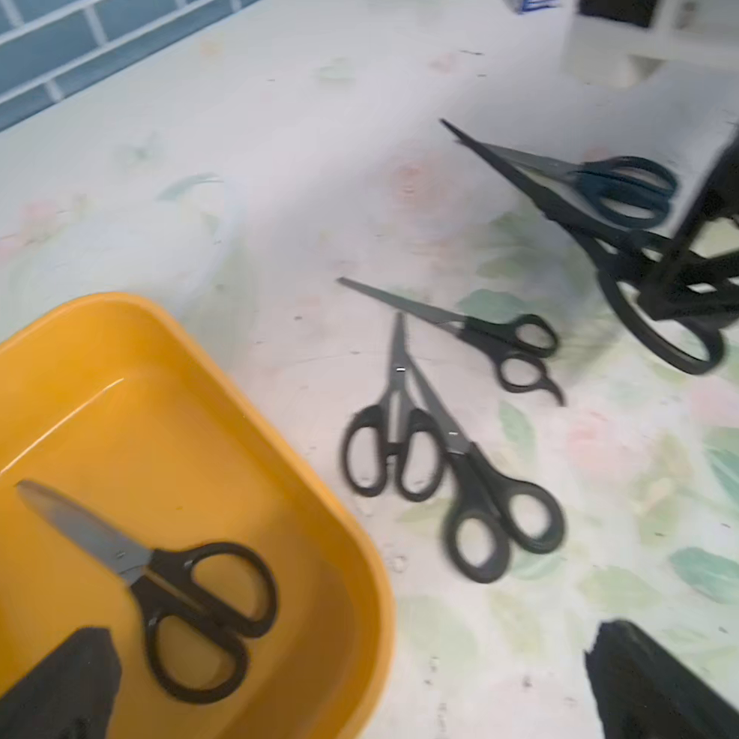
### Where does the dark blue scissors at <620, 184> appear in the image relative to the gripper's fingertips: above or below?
Above

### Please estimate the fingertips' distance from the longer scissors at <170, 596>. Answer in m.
0.194 metres

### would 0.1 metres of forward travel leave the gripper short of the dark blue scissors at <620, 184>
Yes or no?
Yes

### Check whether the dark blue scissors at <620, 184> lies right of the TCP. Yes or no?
Yes

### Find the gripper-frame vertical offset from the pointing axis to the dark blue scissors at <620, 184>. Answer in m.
0.019 metres up

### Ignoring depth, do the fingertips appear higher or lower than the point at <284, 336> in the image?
Lower

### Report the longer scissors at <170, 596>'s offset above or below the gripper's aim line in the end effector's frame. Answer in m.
0.131 metres down

